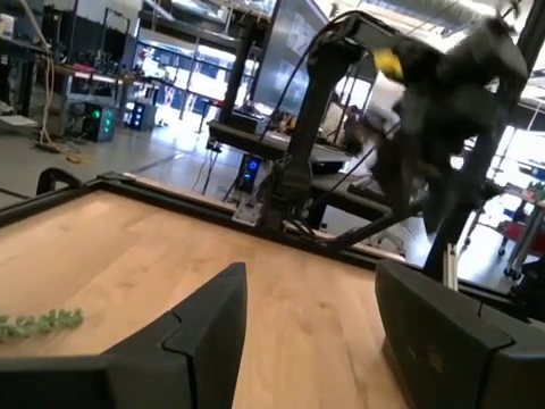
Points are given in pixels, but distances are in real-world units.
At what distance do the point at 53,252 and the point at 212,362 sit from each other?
494mm

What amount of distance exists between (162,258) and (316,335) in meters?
0.253

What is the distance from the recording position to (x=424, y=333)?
0.077 meters

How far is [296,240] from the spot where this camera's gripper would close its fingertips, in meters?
0.668

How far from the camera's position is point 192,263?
569mm

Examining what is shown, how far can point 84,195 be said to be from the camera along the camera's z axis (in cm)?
69.9

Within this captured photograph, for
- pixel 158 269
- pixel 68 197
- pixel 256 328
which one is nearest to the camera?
pixel 256 328

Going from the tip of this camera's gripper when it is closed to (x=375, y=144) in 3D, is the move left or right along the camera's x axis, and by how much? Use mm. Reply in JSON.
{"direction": "right", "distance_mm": 96}

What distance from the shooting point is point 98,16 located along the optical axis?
16.134 feet

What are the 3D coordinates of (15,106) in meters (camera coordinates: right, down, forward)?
(-3.076, -1.174, 4.394)

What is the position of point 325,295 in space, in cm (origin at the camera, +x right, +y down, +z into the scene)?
(8.6, 14.8, 59.4)

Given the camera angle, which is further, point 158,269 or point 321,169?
point 321,169

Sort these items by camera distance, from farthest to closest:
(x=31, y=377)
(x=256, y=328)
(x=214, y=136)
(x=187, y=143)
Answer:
1. (x=187, y=143)
2. (x=214, y=136)
3. (x=256, y=328)
4. (x=31, y=377)

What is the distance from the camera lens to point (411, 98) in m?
0.424

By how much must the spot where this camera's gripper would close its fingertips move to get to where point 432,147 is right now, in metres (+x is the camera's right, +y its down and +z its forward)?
(0.158, -0.081, 0.278)

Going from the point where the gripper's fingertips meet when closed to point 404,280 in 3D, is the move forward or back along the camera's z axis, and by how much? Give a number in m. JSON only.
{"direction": "back", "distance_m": 0.021}

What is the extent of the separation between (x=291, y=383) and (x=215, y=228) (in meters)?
0.413

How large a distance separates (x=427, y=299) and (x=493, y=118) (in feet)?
1.198

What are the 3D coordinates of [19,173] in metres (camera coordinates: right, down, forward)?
(-2.147, -0.265, 3.119)

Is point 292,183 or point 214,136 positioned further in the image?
point 214,136

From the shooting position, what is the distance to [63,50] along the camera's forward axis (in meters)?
4.509

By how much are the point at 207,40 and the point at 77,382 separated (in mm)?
6209

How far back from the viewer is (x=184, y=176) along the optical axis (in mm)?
4265

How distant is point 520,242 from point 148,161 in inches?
187.19

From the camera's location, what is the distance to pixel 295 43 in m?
1.382

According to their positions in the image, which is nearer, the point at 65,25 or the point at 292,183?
the point at 292,183

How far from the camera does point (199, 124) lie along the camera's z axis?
5.700 metres
